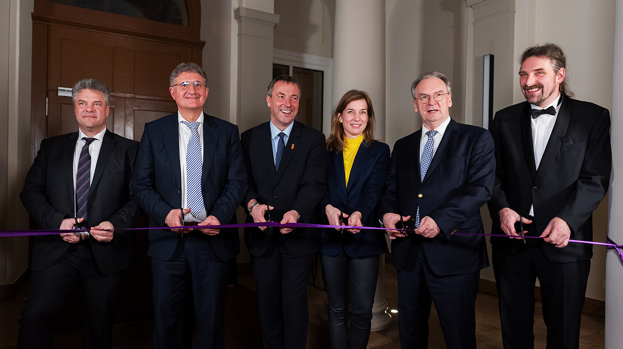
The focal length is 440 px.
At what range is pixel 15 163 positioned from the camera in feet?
13.5

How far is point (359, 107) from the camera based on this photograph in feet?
8.98

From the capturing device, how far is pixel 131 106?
4891 mm

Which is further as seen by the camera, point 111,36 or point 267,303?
point 111,36

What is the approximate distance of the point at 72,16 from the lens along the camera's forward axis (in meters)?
4.57

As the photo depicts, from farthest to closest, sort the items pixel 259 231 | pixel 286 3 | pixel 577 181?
pixel 286 3
pixel 259 231
pixel 577 181

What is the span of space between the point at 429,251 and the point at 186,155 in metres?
1.45

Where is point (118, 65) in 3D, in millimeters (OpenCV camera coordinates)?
(-2086, -1179, 4809)

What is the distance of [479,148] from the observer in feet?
7.61

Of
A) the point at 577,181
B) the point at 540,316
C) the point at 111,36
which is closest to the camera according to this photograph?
the point at 577,181

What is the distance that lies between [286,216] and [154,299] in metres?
0.87

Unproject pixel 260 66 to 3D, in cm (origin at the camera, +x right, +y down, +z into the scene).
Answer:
(-60, -127, 518)

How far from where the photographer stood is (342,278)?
2.58m

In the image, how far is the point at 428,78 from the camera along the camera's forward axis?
2.45 m

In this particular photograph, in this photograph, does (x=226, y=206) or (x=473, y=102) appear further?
(x=473, y=102)

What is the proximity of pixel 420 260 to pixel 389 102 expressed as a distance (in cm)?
464

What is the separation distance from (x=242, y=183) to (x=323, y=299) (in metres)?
1.98

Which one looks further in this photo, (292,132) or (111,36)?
(111,36)

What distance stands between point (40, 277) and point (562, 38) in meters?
4.79

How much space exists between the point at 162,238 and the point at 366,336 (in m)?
1.27

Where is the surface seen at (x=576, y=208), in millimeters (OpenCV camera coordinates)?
(1261, 162, 2111)

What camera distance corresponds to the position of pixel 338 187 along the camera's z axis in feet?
8.95

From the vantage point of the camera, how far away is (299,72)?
21.7 ft
